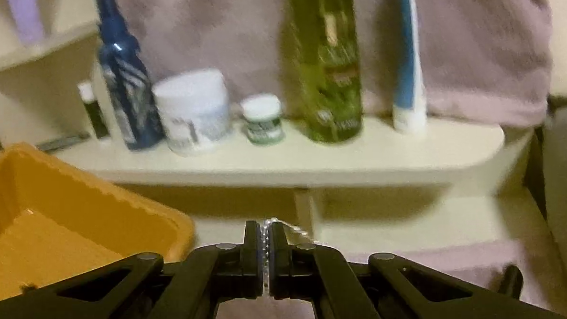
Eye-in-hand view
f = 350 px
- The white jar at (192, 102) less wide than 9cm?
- Yes.
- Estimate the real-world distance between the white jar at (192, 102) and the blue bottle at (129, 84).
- Looks like 6.9cm.
